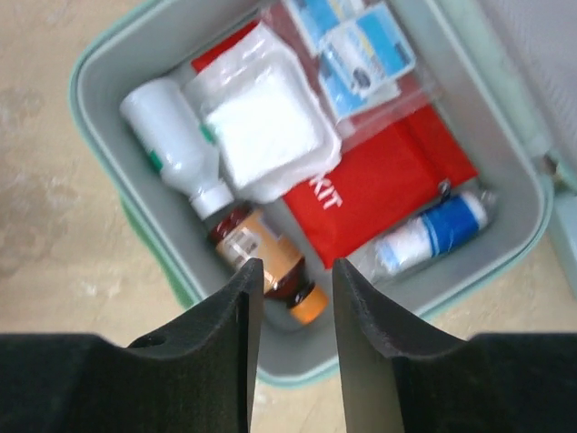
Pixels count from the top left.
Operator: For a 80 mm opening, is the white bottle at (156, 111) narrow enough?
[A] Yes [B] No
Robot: [A] Yes
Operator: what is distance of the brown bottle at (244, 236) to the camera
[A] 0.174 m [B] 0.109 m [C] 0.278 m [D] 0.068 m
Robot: [C] 0.278 m
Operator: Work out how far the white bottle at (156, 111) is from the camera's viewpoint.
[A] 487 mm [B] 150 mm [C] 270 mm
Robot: [C] 270 mm
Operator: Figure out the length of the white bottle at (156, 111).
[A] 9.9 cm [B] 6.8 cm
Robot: [A] 9.9 cm
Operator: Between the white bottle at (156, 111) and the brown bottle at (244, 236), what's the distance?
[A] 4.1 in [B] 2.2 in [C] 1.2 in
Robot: [A] 4.1 in
